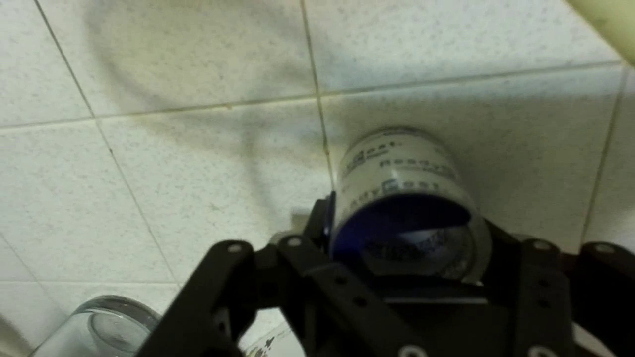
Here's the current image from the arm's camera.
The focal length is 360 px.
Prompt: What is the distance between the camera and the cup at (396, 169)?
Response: 12.6cm

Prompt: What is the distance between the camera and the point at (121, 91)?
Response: 16.1cm

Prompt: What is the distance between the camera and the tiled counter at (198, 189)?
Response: 18.3cm

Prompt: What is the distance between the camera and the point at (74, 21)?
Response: 14.8cm

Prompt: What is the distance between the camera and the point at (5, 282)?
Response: 25.8cm

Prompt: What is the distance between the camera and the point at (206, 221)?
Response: 19.4cm

